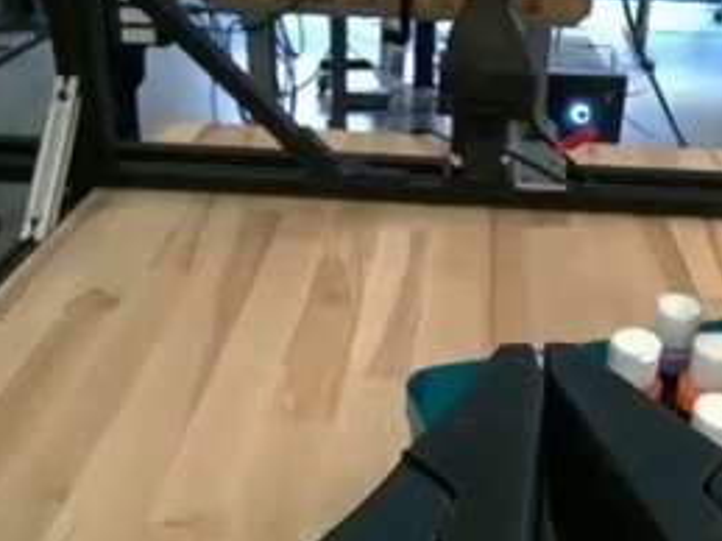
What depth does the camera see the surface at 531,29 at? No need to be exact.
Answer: approx. 178 cm
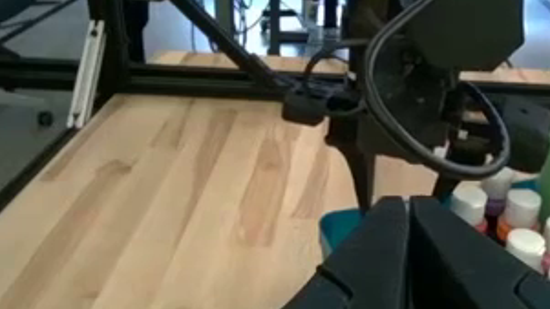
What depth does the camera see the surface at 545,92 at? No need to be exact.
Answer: approx. 83 cm
